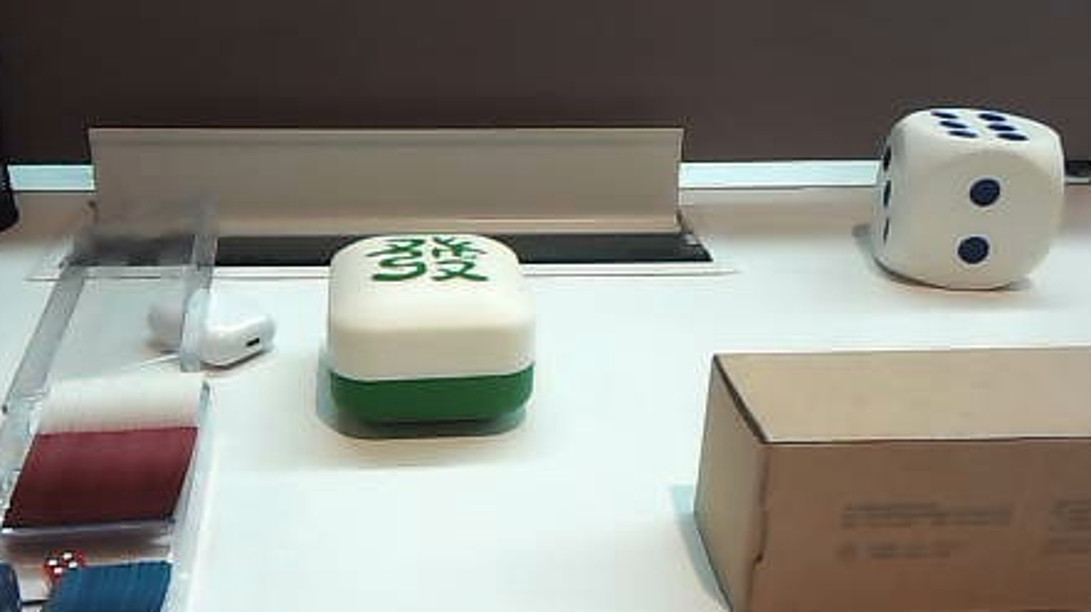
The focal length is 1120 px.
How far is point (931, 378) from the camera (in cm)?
37.7
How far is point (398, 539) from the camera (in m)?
0.406
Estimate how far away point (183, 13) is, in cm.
68.4
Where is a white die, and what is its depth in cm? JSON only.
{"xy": [968, 201], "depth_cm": 59.5}
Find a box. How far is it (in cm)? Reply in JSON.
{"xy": [1030, 477], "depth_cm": 35.0}
